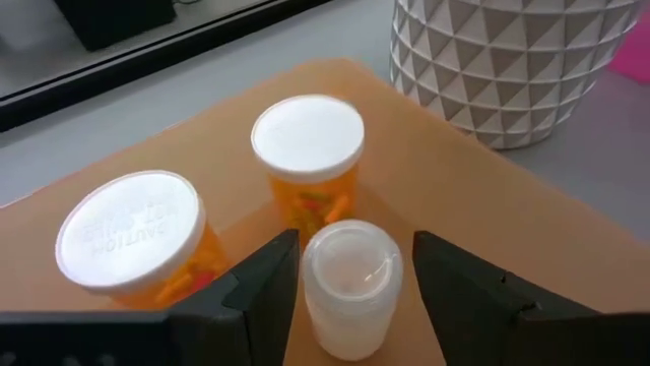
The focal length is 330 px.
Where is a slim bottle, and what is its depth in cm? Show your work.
Position in the image: (349, 304)
Opposite edges: (304, 290), (400, 290)
Size in pixels = 400 - 304 = 96 px
Actual size ≈ 3.0 cm
Depth = focal length · actual size / size in pixels = 330 · 3.0 / 96 = 10.3 cm
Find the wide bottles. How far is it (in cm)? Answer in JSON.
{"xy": [129, 229], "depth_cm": 10.5}
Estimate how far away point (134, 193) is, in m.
0.113
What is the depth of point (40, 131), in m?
0.236
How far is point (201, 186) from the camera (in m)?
0.199
